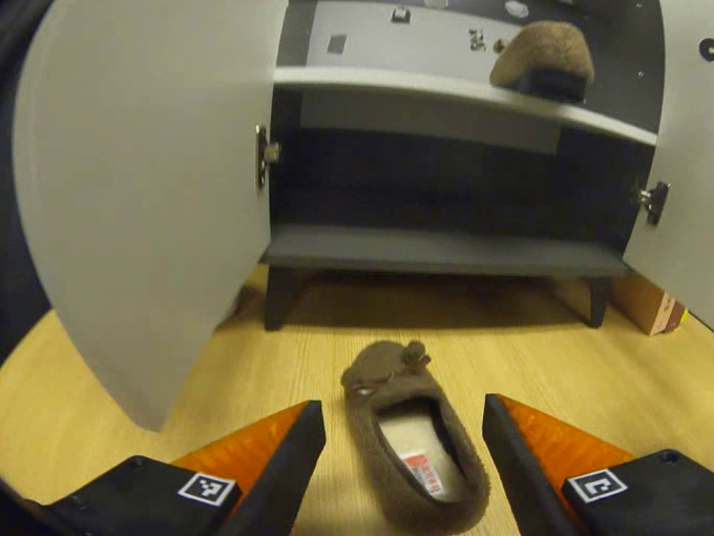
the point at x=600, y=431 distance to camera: 9.9 inches.
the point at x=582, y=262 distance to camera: 13.7 inches.
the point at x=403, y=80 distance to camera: 10.8 inches.
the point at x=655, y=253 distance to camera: 11.3 inches.
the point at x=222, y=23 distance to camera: 5.8 inches.
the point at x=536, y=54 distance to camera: 8.0 inches.
